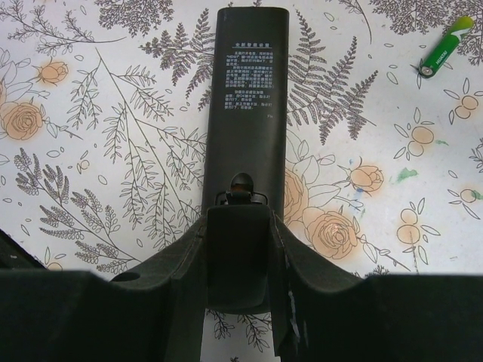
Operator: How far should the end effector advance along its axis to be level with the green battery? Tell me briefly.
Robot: 10.0 cm along the approach axis.
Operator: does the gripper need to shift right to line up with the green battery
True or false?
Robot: True.
